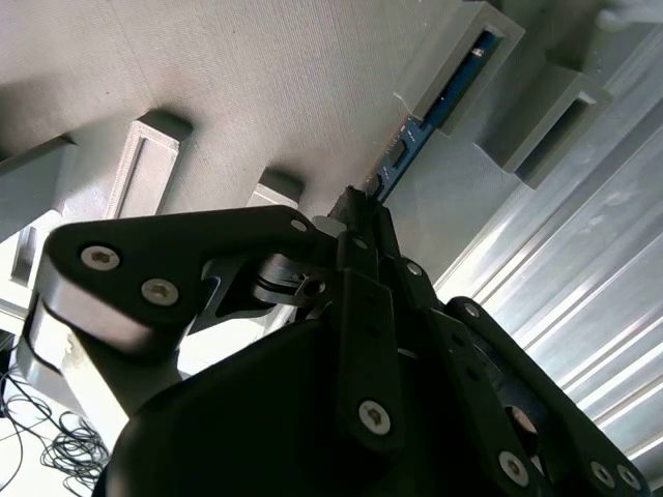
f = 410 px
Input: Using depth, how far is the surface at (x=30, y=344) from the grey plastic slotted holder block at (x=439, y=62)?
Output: 12.5 cm
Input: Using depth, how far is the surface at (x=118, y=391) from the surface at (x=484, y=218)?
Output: 14.6 cm
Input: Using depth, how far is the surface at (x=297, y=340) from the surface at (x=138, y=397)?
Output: 3.1 cm
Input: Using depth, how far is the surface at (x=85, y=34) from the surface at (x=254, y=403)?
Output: 13.9 cm
